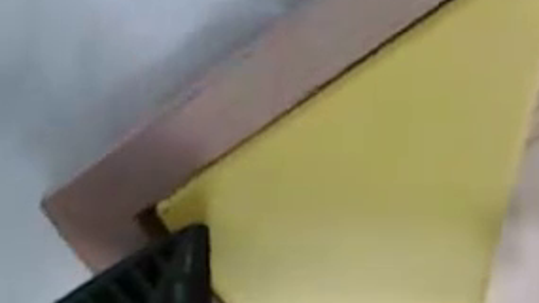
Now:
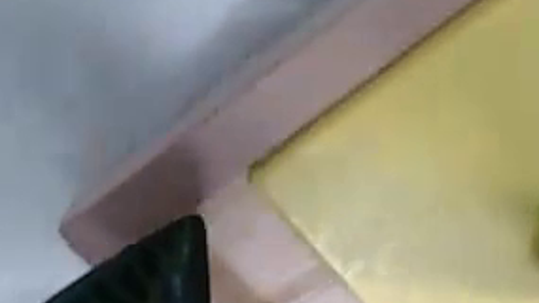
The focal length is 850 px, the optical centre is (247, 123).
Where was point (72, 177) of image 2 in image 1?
[64, 173]
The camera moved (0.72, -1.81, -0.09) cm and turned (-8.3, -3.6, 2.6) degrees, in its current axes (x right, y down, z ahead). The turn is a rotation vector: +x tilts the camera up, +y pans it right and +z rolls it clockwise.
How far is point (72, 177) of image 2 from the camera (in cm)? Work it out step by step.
In image 1: (64, 173)
Lens distortion: small
With the camera's turn undone = (64, 173) rotated by (8.3, 3.6, -2.6) degrees = (119, 57)
Shift in y = 57 − 177 = -120 px
Pixels from centre = 57 − 123 = -66 px
Depth = (focal length × move down − pixels from centre × move ahead) ÷ shift = (850 × (-1.81) − (-66) × (-0.09)) ÷ (-120) = (-1538.5 − 5.94) ÷ (-120) = -1544.44 ÷ (-120) = 12.9 cm
